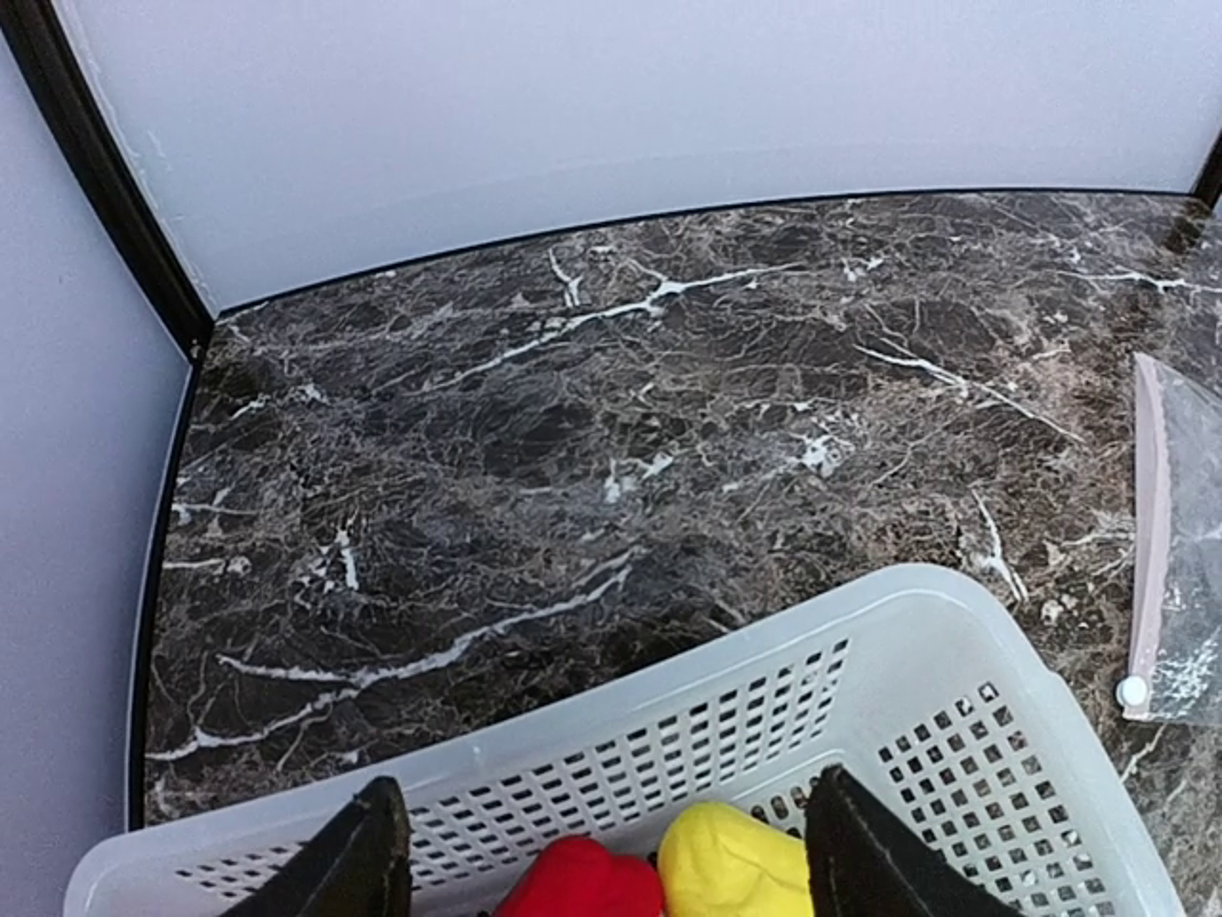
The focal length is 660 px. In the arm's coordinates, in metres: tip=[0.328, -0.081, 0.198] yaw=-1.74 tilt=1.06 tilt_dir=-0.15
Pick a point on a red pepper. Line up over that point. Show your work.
Red pepper: at (575, 879)
Where the gripper would land: (624, 850)
Offset right in the picture ~ -0.016 m
Offset up in the picture ~ -0.011 m
Picture right, in the arm's axes = (cos(yaw), sin(yaw)) = (cos(-1.74), sin(-1.74)) = (-0.168, -0.986)
Picture up, in the arm's axes = (-sin(yaw), cos(yaw)) = (0.986, -0.168)
Move = offset right * picture right + offset up * picture up = -0.016 * (-0.168, -0.986) + (-0.011) * (0.986, -0.168) = (-0.008, 0.018) m
Goal = tip + move = (0.328, -0.081) + (-0.008, 0.018) = (0.320, -0.063) m
Distance to move = sqrt((-0.008)**2 + 0.018**2) = 0.01970 m
Lined up before the move (within 0.02 m)? 0.01970 < 0.02, so yes
